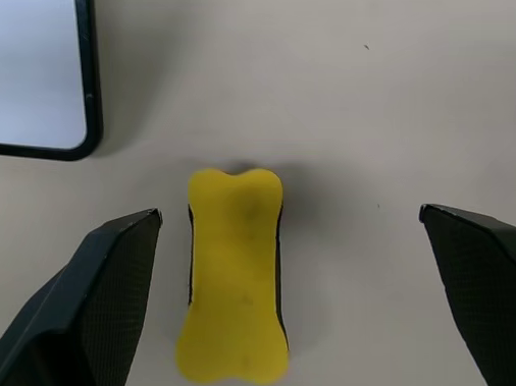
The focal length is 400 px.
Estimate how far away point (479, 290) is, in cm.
8.0
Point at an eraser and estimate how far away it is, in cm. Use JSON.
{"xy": [234, 276], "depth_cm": 13.9}
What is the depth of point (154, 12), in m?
0.142
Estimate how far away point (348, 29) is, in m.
0.153
